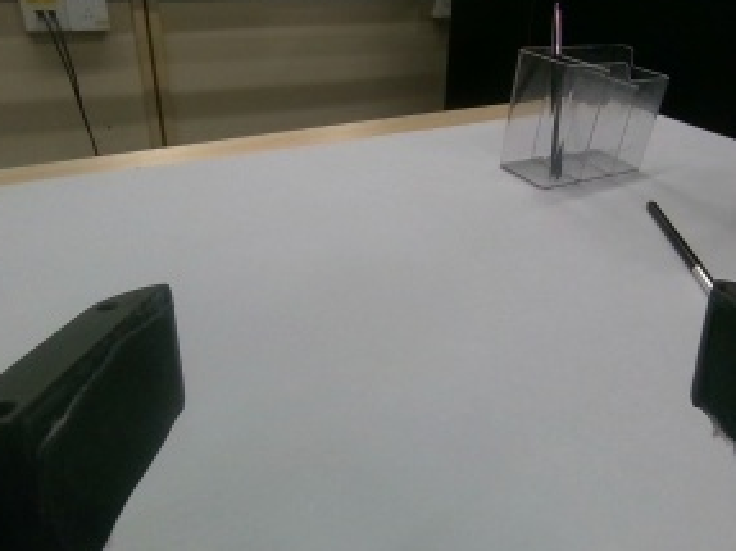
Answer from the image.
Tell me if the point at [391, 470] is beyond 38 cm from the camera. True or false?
false
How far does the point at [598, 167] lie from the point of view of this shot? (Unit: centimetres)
47.4 cm
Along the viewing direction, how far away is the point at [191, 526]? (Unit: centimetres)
19.1 cm
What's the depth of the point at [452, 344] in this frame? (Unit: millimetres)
281 mm
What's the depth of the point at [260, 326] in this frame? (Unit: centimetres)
28.4 cm
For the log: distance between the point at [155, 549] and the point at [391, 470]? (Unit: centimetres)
8.6 cm
